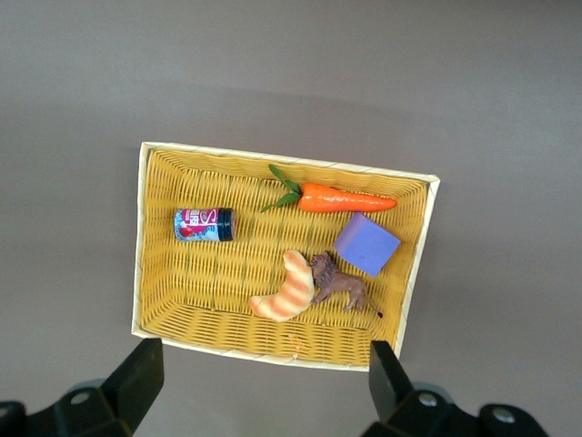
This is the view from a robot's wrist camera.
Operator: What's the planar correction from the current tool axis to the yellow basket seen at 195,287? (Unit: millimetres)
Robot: 139 millimetres to the left and 90 millimetres down.
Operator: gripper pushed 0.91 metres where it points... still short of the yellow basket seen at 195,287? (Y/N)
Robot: N.
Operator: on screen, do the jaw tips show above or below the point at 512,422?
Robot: Above.
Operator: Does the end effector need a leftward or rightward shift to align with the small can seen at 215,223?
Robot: Left.
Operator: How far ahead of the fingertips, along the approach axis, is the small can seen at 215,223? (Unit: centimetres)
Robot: ~32.2 centimetres.
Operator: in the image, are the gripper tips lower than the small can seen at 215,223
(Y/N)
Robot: Y.
